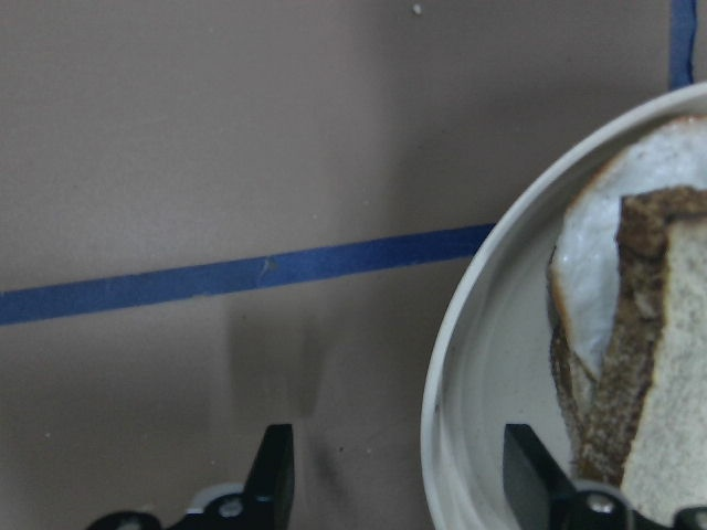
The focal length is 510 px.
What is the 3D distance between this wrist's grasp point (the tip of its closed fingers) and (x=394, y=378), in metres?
0.024

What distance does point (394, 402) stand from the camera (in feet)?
0.573

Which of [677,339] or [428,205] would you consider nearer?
[677,339]

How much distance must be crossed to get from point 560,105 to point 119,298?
149mm

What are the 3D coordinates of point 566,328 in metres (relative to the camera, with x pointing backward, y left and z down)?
(-0.153, -0.063, 0.018)

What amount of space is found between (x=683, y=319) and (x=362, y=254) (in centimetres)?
8.7

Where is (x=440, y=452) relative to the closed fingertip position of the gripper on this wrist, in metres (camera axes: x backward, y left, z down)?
(0.003, -0.013, -0.001)

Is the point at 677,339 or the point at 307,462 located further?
the point at 307,462

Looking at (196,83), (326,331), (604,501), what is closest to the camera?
(604,501)

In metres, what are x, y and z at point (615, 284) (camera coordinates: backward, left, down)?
(-0.146, -0.074, 0.005)

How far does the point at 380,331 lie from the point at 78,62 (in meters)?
0.118

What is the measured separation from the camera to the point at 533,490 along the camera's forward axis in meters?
0.127

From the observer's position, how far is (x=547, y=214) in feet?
0.493

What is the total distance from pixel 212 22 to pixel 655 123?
126 millimetres

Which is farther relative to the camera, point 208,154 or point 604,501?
point 208,154

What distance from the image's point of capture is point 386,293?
0.166 m

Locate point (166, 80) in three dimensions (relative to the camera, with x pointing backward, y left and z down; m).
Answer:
(-0.144, 0.053, -0.053)

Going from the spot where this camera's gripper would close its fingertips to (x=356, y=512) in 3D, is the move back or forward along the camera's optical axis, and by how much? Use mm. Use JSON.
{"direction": "forward", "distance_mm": 21}

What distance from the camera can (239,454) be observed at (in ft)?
0.559

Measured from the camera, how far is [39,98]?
0.140 meters

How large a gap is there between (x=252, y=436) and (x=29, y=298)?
0.263 ft

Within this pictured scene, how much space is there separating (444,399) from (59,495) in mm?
128

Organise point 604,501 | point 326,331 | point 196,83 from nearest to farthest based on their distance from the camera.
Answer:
1. point 604,501
2. point 196,83
3. point 326,331

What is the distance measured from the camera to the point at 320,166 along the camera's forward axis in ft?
0.508

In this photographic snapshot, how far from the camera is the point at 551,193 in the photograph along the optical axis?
0.145m

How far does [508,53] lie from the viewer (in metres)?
0.156

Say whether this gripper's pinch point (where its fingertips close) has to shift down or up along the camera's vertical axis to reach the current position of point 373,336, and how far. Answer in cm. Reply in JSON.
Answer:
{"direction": "up", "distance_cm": 3.5}
